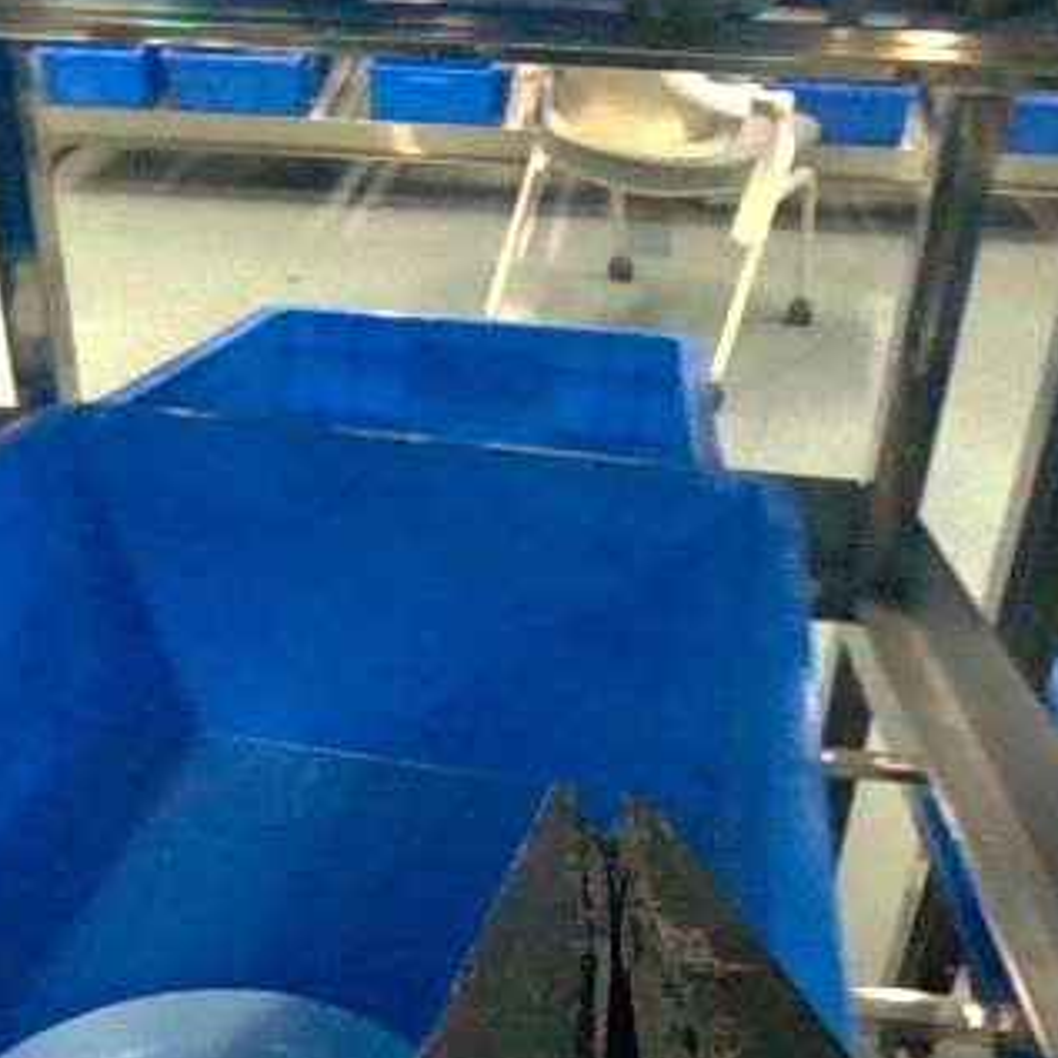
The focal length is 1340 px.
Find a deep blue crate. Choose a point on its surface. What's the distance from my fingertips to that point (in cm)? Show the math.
Where the fingertips would meet: at (590, 831), depth ≈ 10.1 cm
Deep blue crate: at (629, 395), depth ≈ 104.2 cm
Ahead = object depth − fingertip depth = 104.2 − 10.1 = 94.1 cm
Right of the fingertips ≈ 11.4 cm
Down from the fingertips ≈ -12.7 cm
Total distance = √(ahead² + right² + down²) = √(94.1² + 11.4² + (-12.7)²) = 95.6 cm
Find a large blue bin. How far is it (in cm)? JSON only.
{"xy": [175, 699], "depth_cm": 65.2}
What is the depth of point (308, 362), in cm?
103.9
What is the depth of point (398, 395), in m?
1.052
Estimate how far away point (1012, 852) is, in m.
0.664
